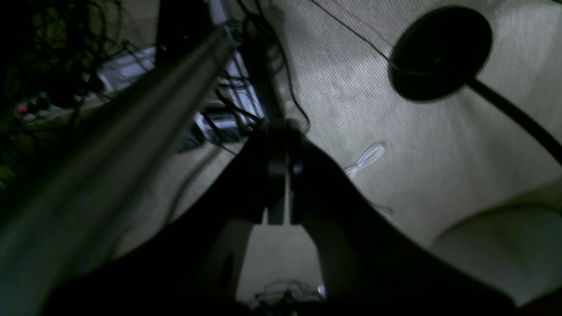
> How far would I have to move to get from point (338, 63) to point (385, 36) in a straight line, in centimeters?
8.4 cm or so.
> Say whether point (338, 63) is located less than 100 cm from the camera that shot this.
Yes.
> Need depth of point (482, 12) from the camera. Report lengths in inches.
14.6 in from the camera.
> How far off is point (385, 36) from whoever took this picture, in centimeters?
Roughly 39.5 cm from the viewpoint.
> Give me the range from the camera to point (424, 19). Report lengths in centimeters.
About 37.8 cm.
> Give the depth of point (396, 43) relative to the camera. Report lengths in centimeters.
40.1 cm, roughly.
